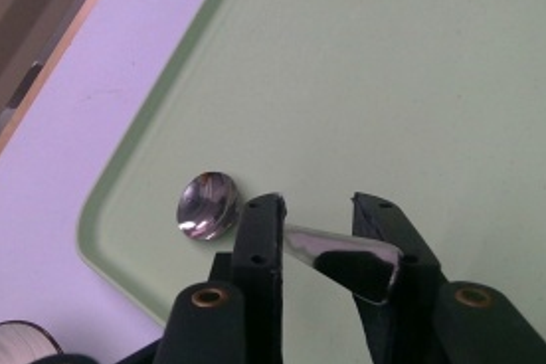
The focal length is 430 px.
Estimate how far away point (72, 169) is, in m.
0.319
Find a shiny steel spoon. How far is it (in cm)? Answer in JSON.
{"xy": [210, 200], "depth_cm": 21.1}
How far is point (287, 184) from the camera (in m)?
0.202
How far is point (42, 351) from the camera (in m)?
0.225
